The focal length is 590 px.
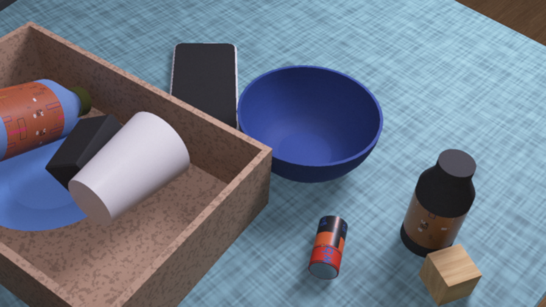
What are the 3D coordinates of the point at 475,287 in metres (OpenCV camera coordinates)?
(0.173, 0.115, 0.506)

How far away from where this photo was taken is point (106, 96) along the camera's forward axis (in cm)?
59.6

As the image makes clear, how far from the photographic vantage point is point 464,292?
0.49 metres

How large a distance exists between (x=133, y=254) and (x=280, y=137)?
19.3 centimetres

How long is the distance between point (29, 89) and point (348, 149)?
1.000 ft

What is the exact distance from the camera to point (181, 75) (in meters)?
0.66

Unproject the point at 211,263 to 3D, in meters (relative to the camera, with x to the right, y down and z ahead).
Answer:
(-0.052, 0.093, 0.500)

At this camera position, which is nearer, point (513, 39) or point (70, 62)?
point (70, 62)

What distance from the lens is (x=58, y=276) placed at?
1.603 feet

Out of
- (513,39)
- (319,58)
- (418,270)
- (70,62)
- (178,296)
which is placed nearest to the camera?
(178,296)

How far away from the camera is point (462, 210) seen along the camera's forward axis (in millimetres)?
476

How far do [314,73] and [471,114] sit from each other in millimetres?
189

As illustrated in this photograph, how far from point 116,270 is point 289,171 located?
170 millimetres

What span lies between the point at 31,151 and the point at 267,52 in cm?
29.3

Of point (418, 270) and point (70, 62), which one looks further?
point (70, 62)

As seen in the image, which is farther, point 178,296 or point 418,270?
point 418,270

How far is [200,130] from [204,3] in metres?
0.30

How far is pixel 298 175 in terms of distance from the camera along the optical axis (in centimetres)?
52.7

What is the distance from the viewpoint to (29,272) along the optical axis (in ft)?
1.34

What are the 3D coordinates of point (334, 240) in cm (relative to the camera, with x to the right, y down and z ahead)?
(5.2, 7.4, 50.0)

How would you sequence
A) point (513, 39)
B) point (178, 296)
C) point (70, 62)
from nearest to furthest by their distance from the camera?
point (178, 296) → point (70, 62) → point (513, 39)

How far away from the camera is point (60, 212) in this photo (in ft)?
1.70

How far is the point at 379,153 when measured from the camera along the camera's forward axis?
1.994 ft
